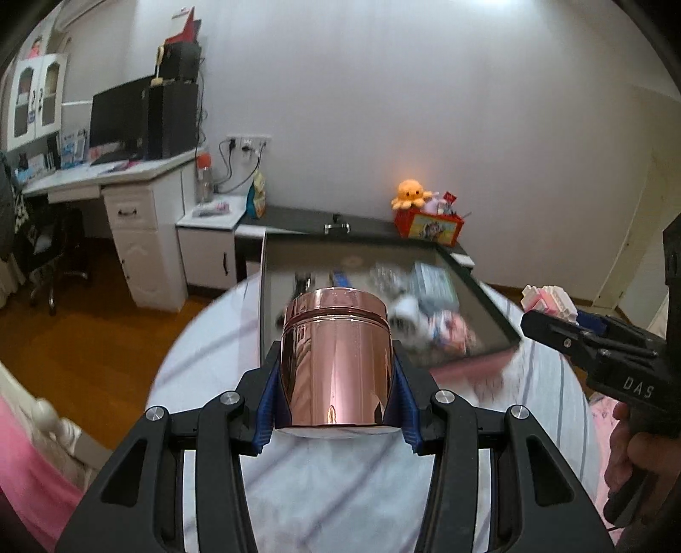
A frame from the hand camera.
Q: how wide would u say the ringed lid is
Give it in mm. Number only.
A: 40
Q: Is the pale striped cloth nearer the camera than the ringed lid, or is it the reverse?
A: ringed lid
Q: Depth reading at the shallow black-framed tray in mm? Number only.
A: 320
